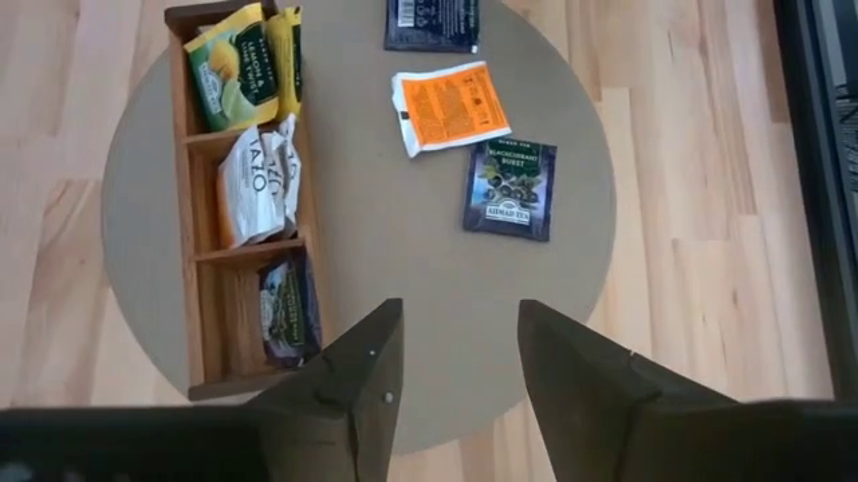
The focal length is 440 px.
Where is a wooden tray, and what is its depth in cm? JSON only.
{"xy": [231, 368], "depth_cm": 28.3}
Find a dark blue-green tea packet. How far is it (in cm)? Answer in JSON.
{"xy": [511, 173], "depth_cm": 32.3}
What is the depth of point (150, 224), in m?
0.311
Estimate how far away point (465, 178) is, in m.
0.326
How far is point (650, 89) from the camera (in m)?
0.348
